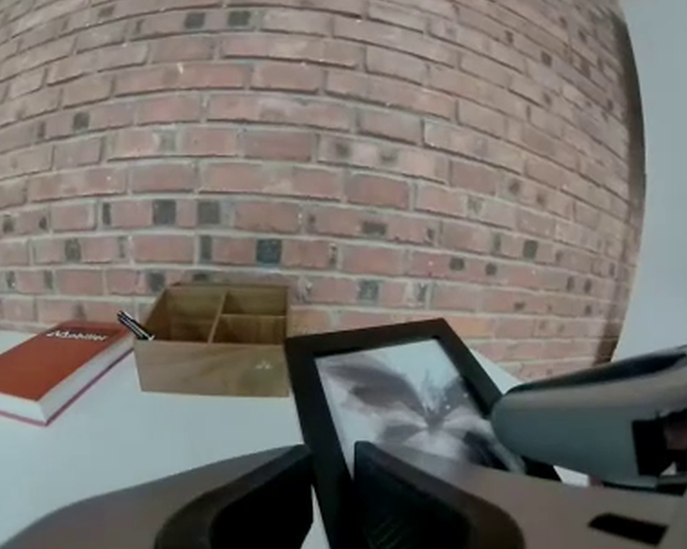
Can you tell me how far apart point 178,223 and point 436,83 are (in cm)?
50.9

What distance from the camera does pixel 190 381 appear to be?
0.915ft

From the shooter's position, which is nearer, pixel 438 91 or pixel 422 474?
pixel 422 474

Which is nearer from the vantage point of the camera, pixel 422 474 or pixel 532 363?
pixel 422 474

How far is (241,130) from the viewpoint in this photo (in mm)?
402

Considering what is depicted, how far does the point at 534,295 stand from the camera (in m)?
0.555

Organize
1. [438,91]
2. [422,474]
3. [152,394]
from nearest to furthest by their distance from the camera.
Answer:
[422,474], [152,394], [438,91]

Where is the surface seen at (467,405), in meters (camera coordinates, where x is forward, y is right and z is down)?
(0.124, 0.065, 0.066)

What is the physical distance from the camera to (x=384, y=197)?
0.461 metres

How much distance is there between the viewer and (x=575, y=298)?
0.589 m

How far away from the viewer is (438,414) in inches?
4.71

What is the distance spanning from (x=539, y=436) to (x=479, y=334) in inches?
20.06

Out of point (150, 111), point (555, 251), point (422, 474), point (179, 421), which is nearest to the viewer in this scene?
point (422, 474)

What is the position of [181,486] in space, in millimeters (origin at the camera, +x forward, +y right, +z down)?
(53, -44, 56)

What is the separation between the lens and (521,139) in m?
0.496

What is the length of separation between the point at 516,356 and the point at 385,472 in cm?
65.5

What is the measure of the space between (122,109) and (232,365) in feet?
1.525

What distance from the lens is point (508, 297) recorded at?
1.773 ft

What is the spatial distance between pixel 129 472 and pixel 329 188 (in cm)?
44.6

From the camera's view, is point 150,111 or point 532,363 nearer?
point 150,111

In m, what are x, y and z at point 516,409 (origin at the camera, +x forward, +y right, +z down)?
(0.096, 0.075, 0.055)

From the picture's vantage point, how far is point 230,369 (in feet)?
0.941

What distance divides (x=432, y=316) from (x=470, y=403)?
0.400 m
